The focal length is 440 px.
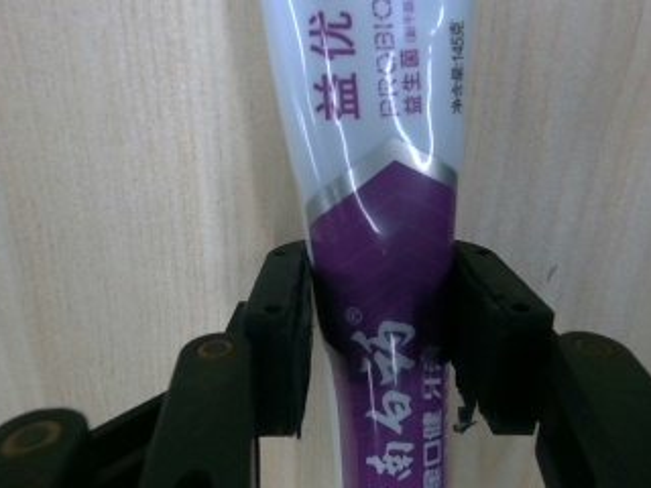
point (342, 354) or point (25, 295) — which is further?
point (25, 295)

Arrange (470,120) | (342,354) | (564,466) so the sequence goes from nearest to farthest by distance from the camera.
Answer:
1. (564,466)
2. (342,354)
3. (470,120)

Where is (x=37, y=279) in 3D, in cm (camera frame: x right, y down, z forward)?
(-6.9, 0.9, 10.8)

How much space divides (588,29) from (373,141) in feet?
0.210

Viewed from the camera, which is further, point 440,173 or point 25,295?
point 25,295

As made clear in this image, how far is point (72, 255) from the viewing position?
10.7 centimetres

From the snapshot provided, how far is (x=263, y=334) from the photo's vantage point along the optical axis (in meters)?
0.068

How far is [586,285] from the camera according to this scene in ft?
0.381

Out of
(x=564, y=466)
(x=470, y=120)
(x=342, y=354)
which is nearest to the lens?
(x=564, y=466)

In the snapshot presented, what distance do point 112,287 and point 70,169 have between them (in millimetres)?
29

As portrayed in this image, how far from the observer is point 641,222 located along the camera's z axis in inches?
4.36

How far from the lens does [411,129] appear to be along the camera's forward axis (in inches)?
2.80

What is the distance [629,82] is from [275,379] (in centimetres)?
10.2

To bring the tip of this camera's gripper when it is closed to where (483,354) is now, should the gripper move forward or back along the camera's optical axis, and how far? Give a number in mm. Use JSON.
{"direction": "back", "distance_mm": 41}

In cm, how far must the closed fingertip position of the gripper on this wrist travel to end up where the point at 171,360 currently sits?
5.9

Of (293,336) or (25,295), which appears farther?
(25,295)

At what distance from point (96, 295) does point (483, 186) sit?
0.323 ft

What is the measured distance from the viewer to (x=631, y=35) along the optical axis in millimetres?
96

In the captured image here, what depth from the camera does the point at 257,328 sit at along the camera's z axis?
0.224ft

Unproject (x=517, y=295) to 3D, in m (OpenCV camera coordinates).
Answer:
(0.031, 0.008, 0.071)

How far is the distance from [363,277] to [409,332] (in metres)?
0.013

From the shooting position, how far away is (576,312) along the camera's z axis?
0.118 m

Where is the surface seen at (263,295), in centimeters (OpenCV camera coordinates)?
(-1.0, 0.9, 7.4)

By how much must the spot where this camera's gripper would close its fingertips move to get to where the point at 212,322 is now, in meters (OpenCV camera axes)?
(-0.043, 0.013, 0.001)

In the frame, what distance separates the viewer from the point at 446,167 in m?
0.073

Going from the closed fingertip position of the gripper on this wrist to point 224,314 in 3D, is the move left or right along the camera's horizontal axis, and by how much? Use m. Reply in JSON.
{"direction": "left", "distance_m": 0.039}
